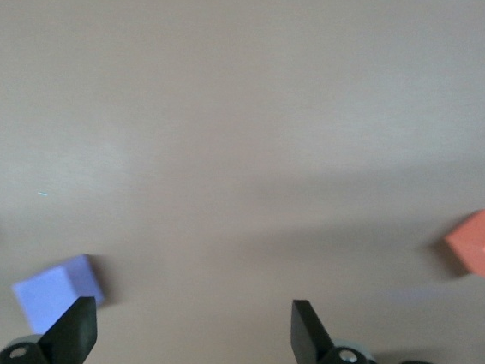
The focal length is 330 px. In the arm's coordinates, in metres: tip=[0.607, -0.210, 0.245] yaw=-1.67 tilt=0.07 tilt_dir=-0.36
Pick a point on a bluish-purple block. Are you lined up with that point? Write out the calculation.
Bluish-purple block: at (45, 295)
Where the gripper would land: (203, 237)
Offset right in the picture ≈ -0.172 m
Offset up in the picture ≈ -0.050 m
Picture right, in the arm's axes = (cos(yaw), sin(yaw)) = (cos(-1.67), sin(-1.67)) = (-0.099, -0.995)
Picture up, in the arm's axes = (-sin(yaw), cos(yaw)) = (0.995, -0.099)
Move = offset right × picture right + offset up × picture up = -0.172 × (-0.099, -0.995) + (-0.050) × (0.995, -0.099) = (-0.033, 0.176) m
Target = tip + move = (0.607, -0.210) + (-0.033, 0.176) = (0.574, -0.034) m
Length of the move = √((-0.033)² + 0.176²) = 0.179 m
Lined up (within 0.02 m)? 0.179 ≥ 0.02, so no
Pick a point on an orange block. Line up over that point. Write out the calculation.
Orange block: at (466, 239)
Where the gripper would land: (203, 237)
Offset right in the picture ≈ 0.313 m
Offset up in the picture ≈ -0.007 m
Picture right, in the arm's axes = (cos(yaw), sin(yaw)) = (cos(-1.67), sin(-1.67)) = (-0.099, -0.995)
Picture up, in the arm's axes = (-sin(yaw), cos(yaw)) = (0.995, -0.099)
Move = offset right × picture right + offset up × picture up = 0.313 × (-0.099, -0.995) + (-0.007) × (0.995, -0.099) = (-0.038, -0.311) m
Target = tip + move = (0.607, -0.210) + (-0.038, -0.311) = (0.569, -0.521) m
Length of the move = √((-0.038)² + (-0.311)²) = 0.313 m
Already lined up (within 0.02 m)? 0.313 ≥ 0.02, so no
